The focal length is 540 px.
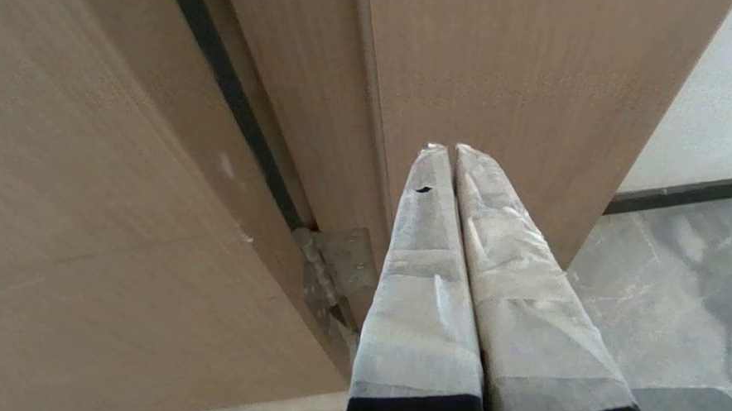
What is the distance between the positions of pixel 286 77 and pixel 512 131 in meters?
0.140

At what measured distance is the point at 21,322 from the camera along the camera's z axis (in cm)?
38.3

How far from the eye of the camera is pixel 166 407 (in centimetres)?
68.2

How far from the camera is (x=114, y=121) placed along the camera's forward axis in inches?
8.26

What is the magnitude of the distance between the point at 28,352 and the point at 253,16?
33.8cm

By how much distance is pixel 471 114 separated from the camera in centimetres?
31.1

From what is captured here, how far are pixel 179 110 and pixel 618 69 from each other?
0.740 feet

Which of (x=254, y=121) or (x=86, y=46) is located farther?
(x=254, y=121)

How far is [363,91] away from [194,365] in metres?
0.343

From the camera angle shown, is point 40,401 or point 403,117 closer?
point 403,117

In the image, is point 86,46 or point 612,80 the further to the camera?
point 612,80

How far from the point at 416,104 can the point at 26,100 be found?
18.0 cm

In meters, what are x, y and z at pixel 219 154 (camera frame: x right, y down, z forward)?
(-0.072, -0.025, 0.272)

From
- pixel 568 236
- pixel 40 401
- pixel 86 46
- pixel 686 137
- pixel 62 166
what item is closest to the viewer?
pixel 86 46

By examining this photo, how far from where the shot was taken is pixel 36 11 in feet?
0.537

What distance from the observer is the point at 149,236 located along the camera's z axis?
29.2 cm

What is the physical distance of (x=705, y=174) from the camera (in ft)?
2.493

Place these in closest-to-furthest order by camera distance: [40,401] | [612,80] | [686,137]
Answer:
[612,80] < [40,401] < [686,137]

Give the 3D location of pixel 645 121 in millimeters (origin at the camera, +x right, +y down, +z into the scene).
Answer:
(179, -53, 335)

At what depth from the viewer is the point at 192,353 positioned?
49.3 centimetres

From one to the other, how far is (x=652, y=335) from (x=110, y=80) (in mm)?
745

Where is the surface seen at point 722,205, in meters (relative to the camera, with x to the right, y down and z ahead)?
(0.552, 0.001, 0.802)

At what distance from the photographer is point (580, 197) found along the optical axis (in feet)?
1.371
